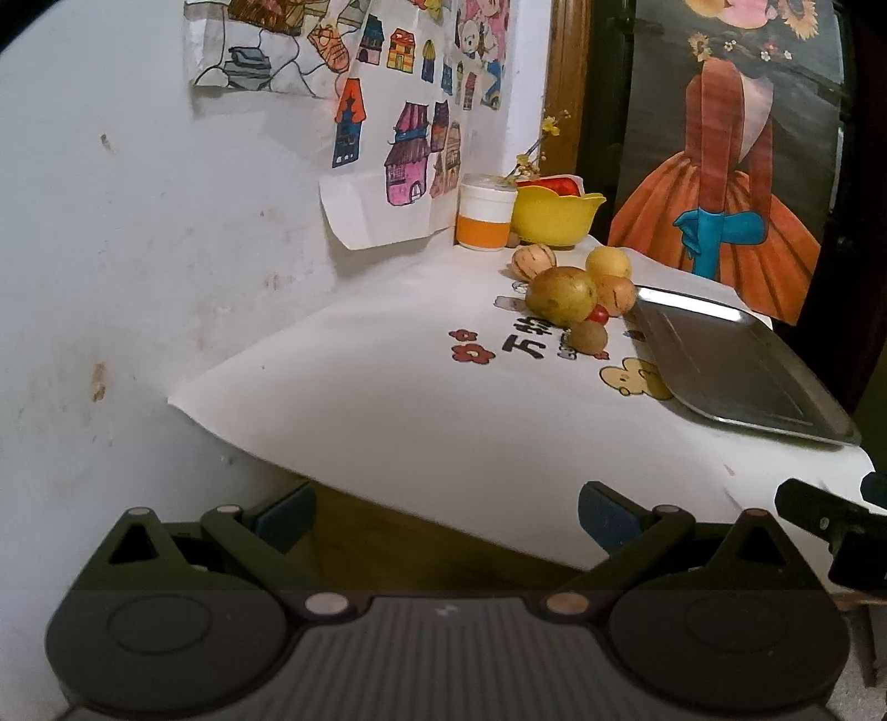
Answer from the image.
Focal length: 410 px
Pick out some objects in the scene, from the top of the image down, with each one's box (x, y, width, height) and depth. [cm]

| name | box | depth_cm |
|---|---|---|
| woman painting poster | [609, 0, 210, 324] | 78.6 |
| yellow flower sprig | [506, 110, 65, 72] | 56.4 |
| orange and white cup | [455, 175, 62, 76] | 52.6 |
| red cherry tomato | [517, 177, 63, 19] | 57.9 |
| yellow lemon | [585, 246, 47, 33] | 44.9 |
| silver metal tray | [634, 287, 227, 158] | 32.6 |
| red cherry tomato | [586, 304, 24, 22] | 34.5 |

